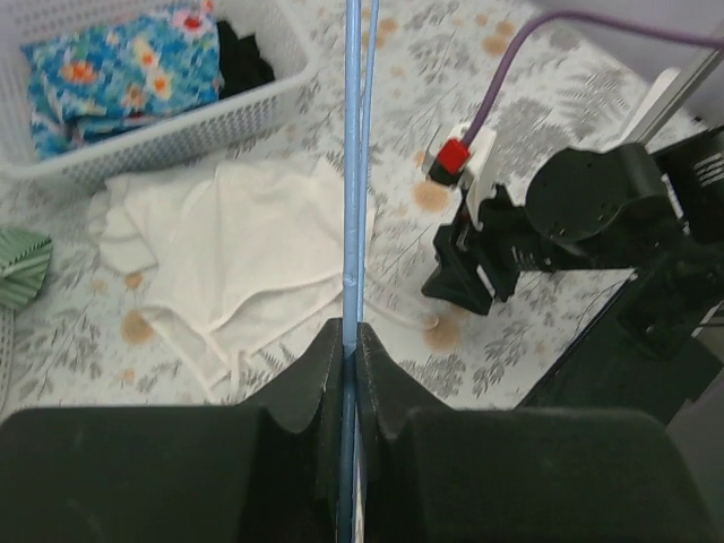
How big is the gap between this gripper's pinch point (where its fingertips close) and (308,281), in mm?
355

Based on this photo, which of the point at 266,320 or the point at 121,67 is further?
the point at 121,67

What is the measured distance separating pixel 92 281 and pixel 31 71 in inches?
10.55

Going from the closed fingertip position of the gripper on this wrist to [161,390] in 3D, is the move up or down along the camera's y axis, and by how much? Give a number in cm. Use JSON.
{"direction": "down", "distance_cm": 10.0}

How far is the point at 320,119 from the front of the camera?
1.916 feet

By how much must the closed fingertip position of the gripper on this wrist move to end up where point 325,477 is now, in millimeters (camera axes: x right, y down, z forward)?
(-2, 7, -95)

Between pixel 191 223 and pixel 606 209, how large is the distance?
42.6cm

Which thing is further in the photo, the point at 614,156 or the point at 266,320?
the point at 266,320

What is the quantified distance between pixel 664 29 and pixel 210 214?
2.191 ft

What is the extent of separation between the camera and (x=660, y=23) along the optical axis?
24.25 inches

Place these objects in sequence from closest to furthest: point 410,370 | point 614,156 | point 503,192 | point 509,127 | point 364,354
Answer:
1. point 364,354
2. point 614,156
3. point 503,192
4. point 410,370
5. point 509,127

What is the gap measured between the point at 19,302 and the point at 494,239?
464 millimetres

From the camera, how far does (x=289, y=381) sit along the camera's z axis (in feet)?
0.292

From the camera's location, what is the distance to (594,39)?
2.260 ft

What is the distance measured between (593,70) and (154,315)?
681mm

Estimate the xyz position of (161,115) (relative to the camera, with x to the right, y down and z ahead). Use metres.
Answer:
(-0.224, -0.186, 0.514)

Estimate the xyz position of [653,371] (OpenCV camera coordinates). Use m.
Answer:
(0.333, 0.106, 0.486)

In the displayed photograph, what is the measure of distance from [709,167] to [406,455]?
33.5cm

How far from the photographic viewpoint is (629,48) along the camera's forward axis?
2.174 feet

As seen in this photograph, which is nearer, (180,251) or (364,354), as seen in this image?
(364,354)

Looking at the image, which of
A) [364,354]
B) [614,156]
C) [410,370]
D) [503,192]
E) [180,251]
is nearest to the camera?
[364,354]

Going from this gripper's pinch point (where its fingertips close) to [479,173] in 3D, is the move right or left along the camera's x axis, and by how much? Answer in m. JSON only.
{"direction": "right", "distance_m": 0.094}

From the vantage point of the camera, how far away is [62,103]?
483 millimetres

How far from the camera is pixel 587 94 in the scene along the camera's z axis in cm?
62.4

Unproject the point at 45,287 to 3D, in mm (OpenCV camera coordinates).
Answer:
(-340, 13, 485)

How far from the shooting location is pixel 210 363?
466 mm

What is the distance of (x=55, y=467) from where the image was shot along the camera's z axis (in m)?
0.030
